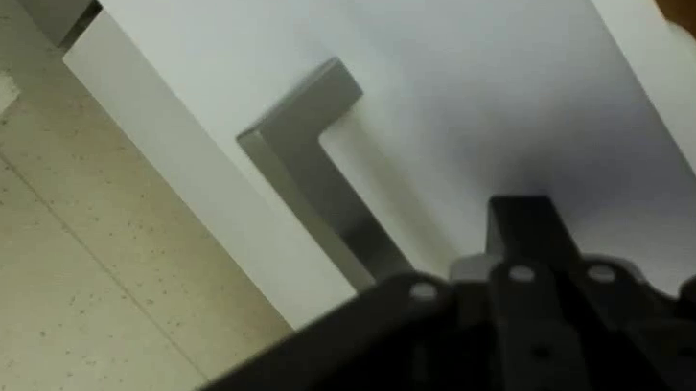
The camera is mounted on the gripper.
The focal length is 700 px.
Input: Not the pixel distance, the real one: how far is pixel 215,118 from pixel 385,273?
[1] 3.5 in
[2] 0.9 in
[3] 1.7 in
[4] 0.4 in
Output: 1
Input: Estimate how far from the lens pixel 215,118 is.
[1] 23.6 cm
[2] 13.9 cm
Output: 1
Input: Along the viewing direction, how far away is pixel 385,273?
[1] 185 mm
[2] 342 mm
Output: 1
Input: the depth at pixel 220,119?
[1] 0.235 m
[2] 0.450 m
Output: 1
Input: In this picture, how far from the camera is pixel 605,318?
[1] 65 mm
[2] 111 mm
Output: 2
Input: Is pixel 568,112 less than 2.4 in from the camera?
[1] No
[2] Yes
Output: 1
